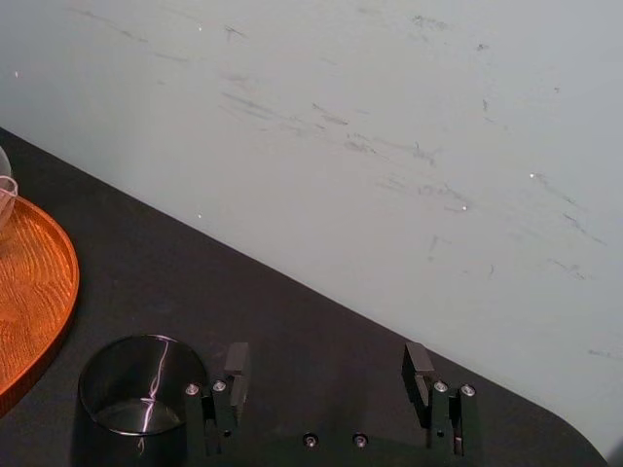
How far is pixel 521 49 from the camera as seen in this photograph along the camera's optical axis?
306 mm

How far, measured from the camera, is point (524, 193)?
0.34m

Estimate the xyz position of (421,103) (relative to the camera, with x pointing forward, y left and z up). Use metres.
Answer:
(0.343, -0.097, 0.122)

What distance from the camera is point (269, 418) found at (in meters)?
0.28

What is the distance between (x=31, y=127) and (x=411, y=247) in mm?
505

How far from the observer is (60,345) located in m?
0.26

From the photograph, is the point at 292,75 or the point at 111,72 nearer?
the point at 292,75

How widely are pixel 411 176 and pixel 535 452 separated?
27.2cm

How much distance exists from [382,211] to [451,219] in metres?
0.07

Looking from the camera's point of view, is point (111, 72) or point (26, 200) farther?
point (111, 72)

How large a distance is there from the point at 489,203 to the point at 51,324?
0.37 metres

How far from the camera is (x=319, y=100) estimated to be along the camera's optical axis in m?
0.37

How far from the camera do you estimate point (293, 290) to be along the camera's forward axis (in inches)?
16.78

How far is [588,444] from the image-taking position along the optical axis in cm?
37.0

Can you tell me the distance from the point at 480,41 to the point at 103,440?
1.231 feet

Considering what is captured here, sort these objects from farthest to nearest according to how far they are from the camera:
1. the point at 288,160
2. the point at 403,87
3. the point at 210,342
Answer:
the point at 288,160, the point at 403,87, the point at 210,342

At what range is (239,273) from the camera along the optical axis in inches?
16.36

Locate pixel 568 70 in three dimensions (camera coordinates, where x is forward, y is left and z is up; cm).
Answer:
(30.1, -20.2, 13.4)

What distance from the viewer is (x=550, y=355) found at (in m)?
0.39

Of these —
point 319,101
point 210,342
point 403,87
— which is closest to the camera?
point 210,342

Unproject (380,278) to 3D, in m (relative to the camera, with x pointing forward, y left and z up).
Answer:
(0.415, -0.072, -0.042)

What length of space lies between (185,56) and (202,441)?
0.38 meters

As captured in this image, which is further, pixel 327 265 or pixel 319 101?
pixel 327 265
